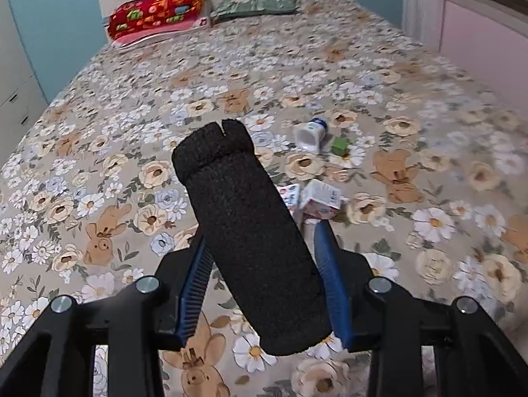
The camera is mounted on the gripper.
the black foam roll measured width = 3 cm.
